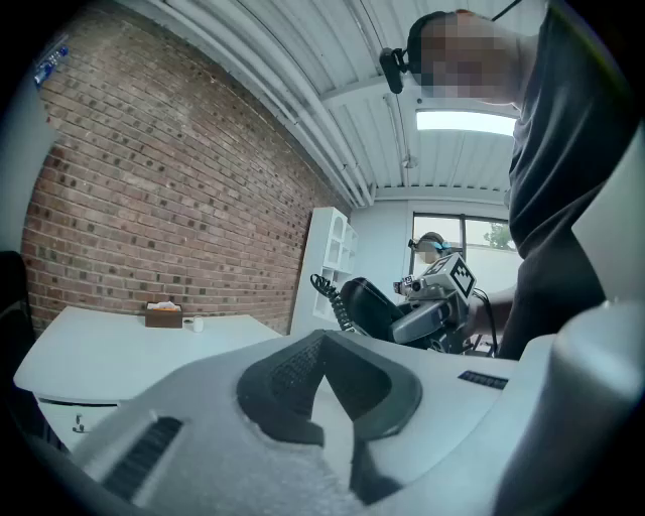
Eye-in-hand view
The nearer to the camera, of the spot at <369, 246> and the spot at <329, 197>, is the spot at <329, 197>.
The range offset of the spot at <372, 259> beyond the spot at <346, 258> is 1.4 ft.
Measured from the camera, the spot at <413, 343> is 0.6 ft away.
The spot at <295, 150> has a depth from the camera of 4.9 ft.
